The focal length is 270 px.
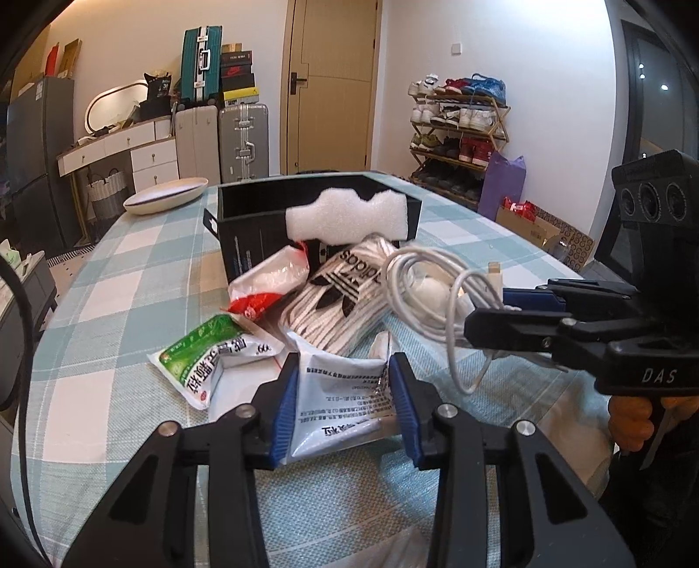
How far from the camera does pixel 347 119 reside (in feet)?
7.184

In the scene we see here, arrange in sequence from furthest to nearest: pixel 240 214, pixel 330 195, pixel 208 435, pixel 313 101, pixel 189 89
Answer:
1. pixel 313 101
2. pixel 189 89
3. pixel 240 214
4. pixel 330 195
5. pixel 208 435

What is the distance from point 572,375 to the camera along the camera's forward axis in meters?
0.155

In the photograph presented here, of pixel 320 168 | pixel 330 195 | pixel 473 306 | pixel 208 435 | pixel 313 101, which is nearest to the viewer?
pixel 208 435

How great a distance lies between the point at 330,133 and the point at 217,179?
119.9 centimetres

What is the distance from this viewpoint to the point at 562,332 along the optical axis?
0.083 metres

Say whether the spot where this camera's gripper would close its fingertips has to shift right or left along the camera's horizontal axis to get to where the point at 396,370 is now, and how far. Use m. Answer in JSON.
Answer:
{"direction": "right", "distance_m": 0.020}

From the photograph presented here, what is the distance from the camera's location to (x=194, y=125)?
1.293 metres

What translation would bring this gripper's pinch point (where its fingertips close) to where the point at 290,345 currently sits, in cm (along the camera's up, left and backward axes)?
(-0.1, 3.8, -4.1)

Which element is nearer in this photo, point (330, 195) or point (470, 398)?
point (470, 398)

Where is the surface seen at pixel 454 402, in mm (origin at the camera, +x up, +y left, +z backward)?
(-69, -65, -146)

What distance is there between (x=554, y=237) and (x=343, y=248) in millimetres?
1275

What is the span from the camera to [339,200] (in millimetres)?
178

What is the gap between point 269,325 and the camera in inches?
7.22

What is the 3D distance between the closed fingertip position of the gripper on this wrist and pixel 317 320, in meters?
0.044

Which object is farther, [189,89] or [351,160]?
[351,160]

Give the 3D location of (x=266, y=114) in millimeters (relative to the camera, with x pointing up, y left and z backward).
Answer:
(1187, 551, -1464)

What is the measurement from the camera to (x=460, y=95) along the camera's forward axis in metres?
1.151

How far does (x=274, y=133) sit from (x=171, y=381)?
7.858 ft

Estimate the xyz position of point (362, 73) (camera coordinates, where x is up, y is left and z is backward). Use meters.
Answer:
(2.067, -0.139, -1.940)

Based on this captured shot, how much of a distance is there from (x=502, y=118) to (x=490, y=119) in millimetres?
132

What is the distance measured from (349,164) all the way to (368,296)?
8.724 feet

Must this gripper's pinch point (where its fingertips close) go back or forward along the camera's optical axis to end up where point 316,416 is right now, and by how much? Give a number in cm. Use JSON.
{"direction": "back", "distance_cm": 2.1}

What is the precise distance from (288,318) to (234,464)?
125mm

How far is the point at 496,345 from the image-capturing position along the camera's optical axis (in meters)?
0.109

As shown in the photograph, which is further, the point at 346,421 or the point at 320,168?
the point at 320,168

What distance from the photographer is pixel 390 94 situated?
6.635 ft
